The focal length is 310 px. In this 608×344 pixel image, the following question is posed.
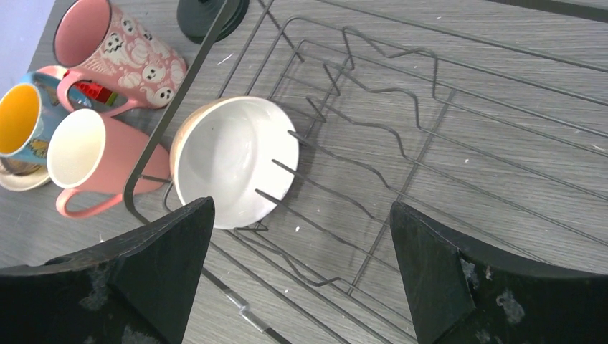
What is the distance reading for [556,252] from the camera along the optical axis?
243mm

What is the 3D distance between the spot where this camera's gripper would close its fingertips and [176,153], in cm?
12.0

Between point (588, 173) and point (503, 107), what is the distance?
0.082 meters

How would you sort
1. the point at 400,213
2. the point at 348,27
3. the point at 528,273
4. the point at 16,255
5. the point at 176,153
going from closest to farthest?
the point at 528,273 → the point at 400,213 → the point at 176,153 → the point at 348,27 → the point at 16,255

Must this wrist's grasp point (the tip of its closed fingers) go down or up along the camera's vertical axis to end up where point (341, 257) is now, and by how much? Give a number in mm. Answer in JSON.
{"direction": "down", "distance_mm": 65}

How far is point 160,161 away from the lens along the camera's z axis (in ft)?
1.236

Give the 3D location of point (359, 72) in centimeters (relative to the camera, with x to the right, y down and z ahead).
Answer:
(5.8, -10.9, 33.3)

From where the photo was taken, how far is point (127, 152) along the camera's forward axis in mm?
323

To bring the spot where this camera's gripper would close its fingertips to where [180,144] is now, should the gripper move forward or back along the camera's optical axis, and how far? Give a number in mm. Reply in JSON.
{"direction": "forward", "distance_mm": 73}

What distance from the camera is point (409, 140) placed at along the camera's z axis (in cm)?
30.1

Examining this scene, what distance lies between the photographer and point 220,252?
0.339 metres

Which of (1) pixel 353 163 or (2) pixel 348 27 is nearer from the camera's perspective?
(1) pixel 353 163

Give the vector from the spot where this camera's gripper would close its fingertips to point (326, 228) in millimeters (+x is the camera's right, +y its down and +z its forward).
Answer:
(24, 38, 161)

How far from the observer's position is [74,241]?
1.403 feet

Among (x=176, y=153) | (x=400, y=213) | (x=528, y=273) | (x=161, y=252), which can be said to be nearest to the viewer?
(x=528, y=273)

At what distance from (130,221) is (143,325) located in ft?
1.189

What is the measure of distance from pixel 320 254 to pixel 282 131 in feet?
0.415

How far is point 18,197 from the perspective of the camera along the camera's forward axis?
19.25 inches

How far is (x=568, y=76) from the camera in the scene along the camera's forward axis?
0.266m

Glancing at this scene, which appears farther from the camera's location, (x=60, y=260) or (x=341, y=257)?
(x=341, y=257)

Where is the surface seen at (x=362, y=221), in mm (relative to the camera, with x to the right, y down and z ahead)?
(55, 46, 300)

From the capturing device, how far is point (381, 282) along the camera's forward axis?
28.3 centimetres

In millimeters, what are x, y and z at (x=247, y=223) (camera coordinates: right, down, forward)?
(-54, 46, 283)

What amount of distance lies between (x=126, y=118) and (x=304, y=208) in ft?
1.000

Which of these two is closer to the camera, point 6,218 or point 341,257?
point 341,257

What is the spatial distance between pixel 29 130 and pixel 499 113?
20.24 inches

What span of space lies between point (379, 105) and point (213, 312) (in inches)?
11.10
